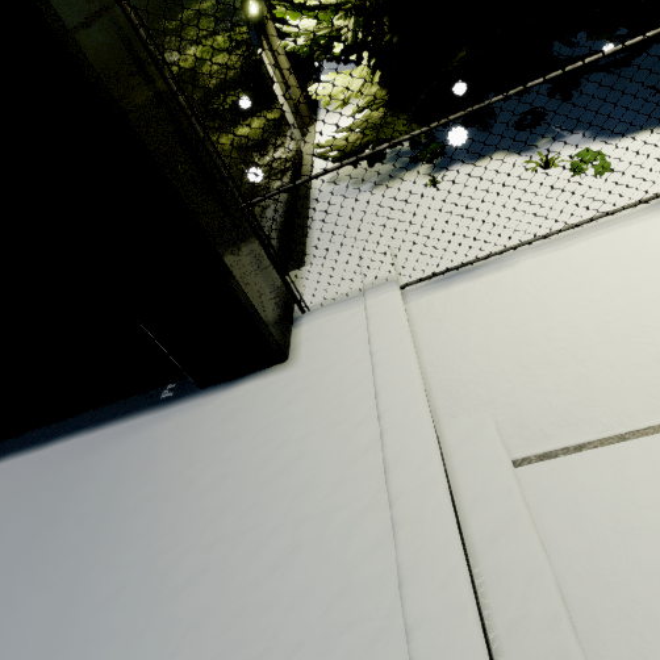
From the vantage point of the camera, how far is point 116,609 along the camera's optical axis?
2843mm

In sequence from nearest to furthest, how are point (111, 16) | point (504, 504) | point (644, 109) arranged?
point (504, 504) → point (111, 16) → point (644, 109)

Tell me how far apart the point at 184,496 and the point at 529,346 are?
2.85 m

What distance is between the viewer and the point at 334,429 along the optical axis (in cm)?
315

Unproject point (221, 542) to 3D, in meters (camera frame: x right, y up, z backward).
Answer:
(-0.71, -1.39, -2.87)

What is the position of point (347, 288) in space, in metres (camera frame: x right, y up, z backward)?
(0.20, 0.45, -4.45)

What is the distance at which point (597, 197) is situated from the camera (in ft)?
13.4

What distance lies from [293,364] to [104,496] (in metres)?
1.90

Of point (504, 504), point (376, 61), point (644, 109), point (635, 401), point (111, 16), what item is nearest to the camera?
point (504, 504)

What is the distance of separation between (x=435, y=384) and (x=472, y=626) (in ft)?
5.22

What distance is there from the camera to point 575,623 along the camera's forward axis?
2.05 meters

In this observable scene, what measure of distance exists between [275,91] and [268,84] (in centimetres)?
107

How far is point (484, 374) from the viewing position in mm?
3120

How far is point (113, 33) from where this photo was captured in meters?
2.80

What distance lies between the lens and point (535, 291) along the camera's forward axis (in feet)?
11.6

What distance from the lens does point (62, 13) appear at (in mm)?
2347

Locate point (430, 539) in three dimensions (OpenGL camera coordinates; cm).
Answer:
(55, -112, -229)

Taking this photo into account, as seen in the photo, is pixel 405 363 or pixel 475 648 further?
pixel 405 363

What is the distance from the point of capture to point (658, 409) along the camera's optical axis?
258cm

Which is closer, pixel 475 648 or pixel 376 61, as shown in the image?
pixel 475 648

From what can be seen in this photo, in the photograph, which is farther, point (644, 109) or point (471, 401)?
point (644, 109)

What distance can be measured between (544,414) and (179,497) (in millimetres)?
2730

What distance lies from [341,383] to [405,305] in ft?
3.69
